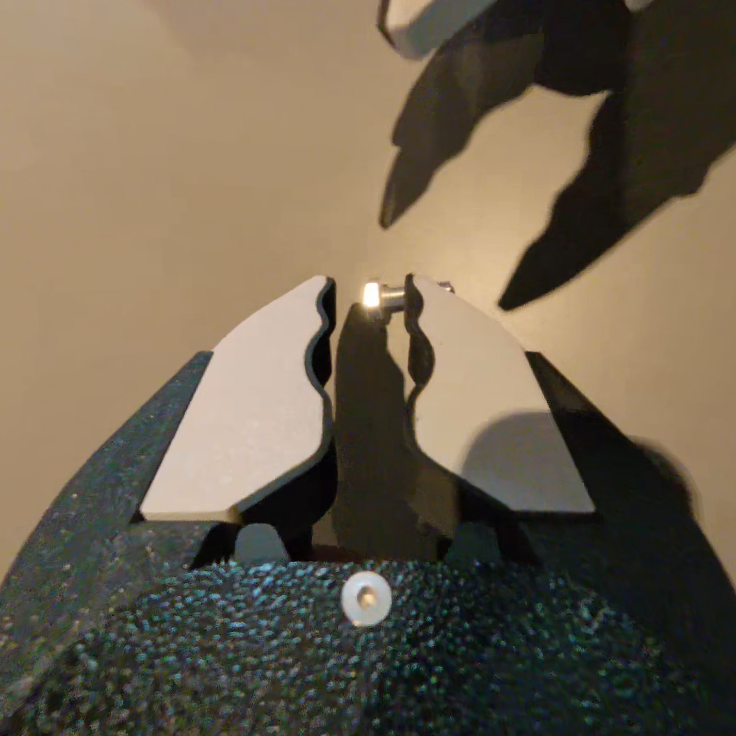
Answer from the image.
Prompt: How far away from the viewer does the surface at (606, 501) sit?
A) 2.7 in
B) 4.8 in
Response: A) 2.7 in

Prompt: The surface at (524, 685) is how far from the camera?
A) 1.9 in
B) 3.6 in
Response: A) 1.9 in

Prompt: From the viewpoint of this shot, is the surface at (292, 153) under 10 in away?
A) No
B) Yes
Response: B) Yes

